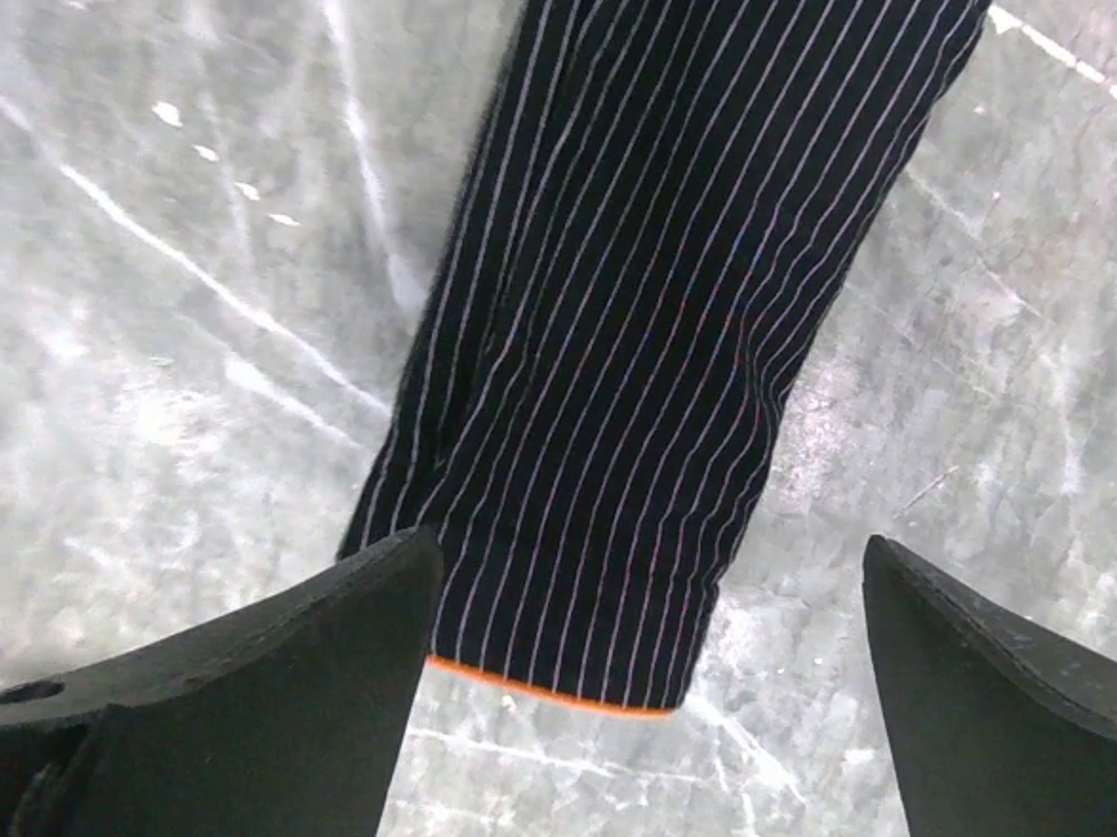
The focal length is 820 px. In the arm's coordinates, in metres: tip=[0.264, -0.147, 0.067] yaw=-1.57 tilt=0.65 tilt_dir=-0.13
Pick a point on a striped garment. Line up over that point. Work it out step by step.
Striped garment: pixel (705, 126)
Spot straight below the gripper: (639, 485)
Error right in the image ~ 0.015 m
Error up in the image ~ 0.079 m
Image right, in the arm's axes = (cos(yaw), sin(yaw)) = (cos(-1.57), sin(-1.57)) = (0.001, -1.000)
Image up, in the arm's axes = (-sin(yaw), cos(yaw)) = (1.000, 0.001)
Move = error right * image right + error up * image up = 0.015 * (0.001, -1.000) + 0.079 * (1.000, 0.001) = (0.079, -0.015) m
Target = tip + move = (0.264, -0.147) + (0.079, -0.015) = (0.343, -0.162) m
Distance to move = sqrt(0.079**2 + (-0.015)**2) = 0.080 m
Already lined up (within 0.02 m)? 0.080 >= 0.02, so no
